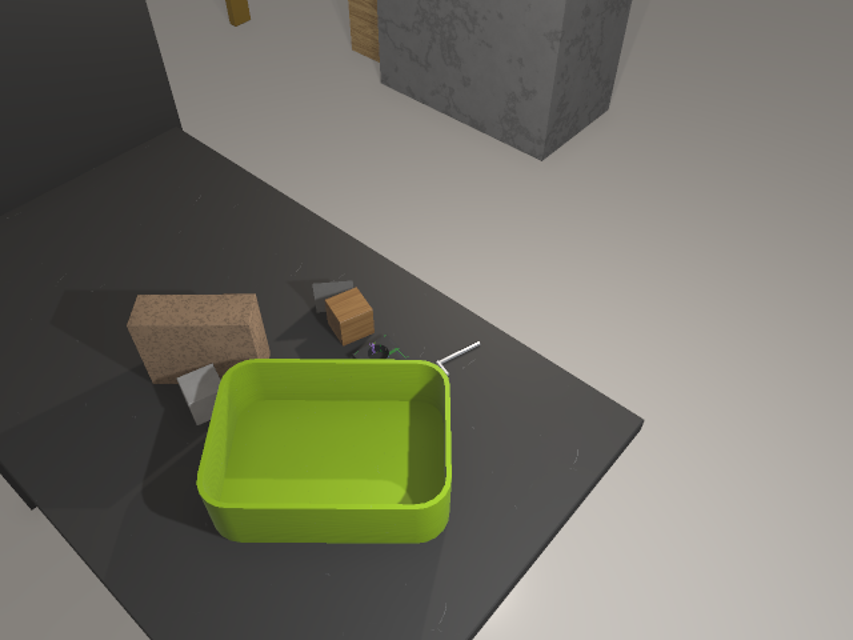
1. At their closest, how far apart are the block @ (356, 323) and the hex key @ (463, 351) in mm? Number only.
111
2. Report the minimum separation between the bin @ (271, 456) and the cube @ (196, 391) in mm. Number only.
8
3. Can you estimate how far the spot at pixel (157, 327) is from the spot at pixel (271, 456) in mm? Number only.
226
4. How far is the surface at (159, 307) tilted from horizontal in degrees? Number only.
0
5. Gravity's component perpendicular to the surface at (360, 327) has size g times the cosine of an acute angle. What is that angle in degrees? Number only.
90
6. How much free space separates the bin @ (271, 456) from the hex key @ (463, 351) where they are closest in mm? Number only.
49
